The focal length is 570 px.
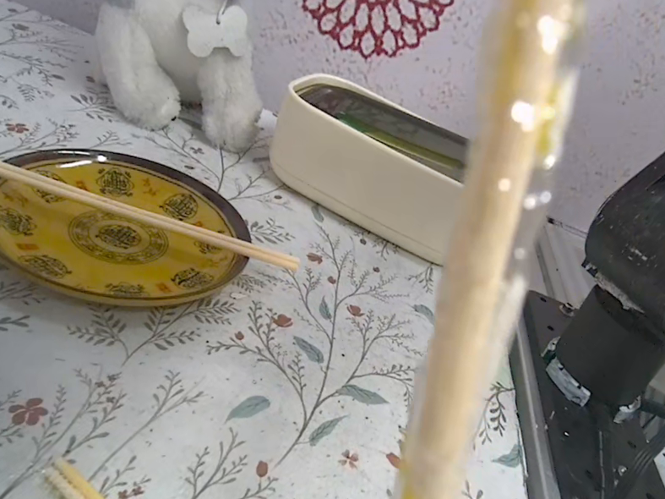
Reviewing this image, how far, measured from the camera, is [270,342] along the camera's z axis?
0.326 meters

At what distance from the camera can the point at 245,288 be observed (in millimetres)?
364

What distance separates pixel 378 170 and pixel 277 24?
0.269 meters

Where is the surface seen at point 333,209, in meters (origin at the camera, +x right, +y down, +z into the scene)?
(0.002, -0.029, 0.482)

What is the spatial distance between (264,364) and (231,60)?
0.946ft

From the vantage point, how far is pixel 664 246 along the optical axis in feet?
0.962

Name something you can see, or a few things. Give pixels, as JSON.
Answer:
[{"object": "clear plastic sleeve", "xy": [502, 171]}]

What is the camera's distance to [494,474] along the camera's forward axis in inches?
11.56

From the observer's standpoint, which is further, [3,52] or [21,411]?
[3,52]

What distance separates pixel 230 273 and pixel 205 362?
2.62 inches

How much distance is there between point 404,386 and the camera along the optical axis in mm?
329

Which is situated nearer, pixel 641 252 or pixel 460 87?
pixel 641 252

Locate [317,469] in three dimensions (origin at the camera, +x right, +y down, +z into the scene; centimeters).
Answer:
(-0.7, 9.6, 25.6)

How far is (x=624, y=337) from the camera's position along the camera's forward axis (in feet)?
1.085

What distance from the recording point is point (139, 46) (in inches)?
19.42

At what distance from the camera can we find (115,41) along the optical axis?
0.492 m

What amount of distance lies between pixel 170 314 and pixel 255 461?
0.346ft

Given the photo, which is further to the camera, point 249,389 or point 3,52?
point 3,52
